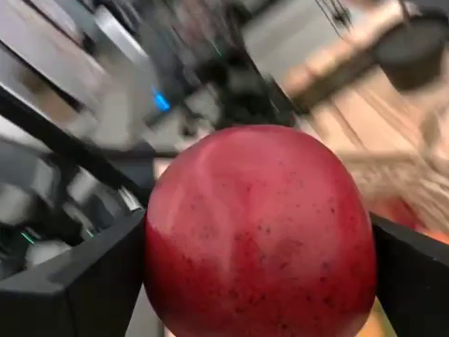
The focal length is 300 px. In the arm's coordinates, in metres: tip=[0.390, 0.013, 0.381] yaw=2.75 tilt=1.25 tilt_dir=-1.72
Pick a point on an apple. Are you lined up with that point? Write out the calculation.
Apple: pixel (260, 231)
Going straight down, the gripper lands at: (257, 221)
Error right in the image ~ 0.014 m
Error up in the image ~ -0.023 m
Image right, in the arm's axes = (cos(yaw), sin(yaw)) = (cos(2.75), sin(2.75)) = (-0.924, 0.382)
Image up, in the arm's axes = (-sin(yaw), cos(yaw)) = (-0.382, -0.924)
Move = error right * image right + error up * image up = 0.014 * (-0.924, 0.382) + (-0.023) * (-0.382, -0.924) = (-0.004, 0.027) m
Goal = tip + move = (0.390, 0.013) + (-0.004, 0.027) = (0.386, 0.040) m
Distance to move = sqrt((-0.004)**2 + 0.027**2) = 0.027 m
Lined up (within 0.02 m)? 0.027 >= 0.02, so no
